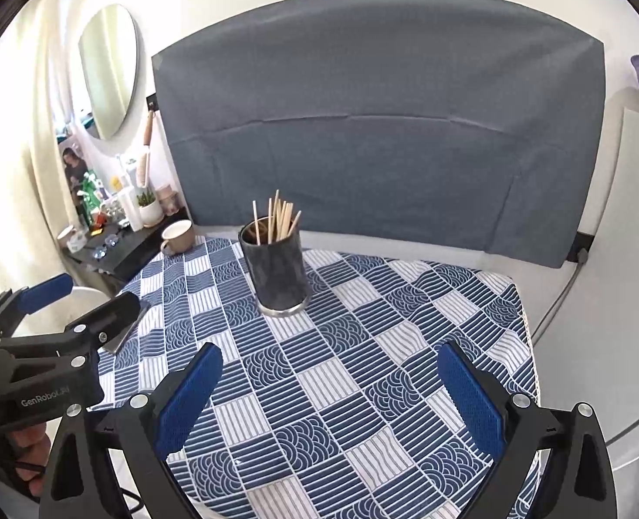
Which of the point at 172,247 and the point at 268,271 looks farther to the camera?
the point at 172,247

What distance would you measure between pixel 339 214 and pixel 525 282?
546 mm

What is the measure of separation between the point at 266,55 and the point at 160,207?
1.930 feet

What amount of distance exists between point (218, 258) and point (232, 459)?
0.516 m

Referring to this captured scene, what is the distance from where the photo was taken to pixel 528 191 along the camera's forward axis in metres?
0.450

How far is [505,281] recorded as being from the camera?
506mm

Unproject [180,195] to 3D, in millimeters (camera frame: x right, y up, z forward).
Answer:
(-481, 224, 825)

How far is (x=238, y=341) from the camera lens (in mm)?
467

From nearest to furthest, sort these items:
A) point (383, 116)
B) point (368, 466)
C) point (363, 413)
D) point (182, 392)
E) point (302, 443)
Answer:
1. point (182, 392)
2. point (368, 466)
3. point (302, 443)
4. point (363, 413)
5. point (383, 116)

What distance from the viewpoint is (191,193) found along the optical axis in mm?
801

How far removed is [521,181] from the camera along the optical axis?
0.445 m

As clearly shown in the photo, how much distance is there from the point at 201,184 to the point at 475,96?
2.530 feet

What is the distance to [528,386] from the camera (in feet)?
1.010

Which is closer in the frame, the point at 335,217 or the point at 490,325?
the point at 490,325

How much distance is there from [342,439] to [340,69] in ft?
2.145

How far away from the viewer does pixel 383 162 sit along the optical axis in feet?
1.797

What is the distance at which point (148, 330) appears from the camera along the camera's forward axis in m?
0.494

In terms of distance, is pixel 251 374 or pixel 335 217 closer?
pixel 251 374

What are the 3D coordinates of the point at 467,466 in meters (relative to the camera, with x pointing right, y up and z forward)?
(0.200, -0.279, 0.239)

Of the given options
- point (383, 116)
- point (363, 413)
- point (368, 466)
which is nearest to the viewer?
point (368, 466)

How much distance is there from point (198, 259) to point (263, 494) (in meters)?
0.607

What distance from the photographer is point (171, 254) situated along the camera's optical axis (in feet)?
2.385

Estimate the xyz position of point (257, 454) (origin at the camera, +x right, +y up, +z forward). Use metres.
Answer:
(-0.089, -0.271, 0.296)
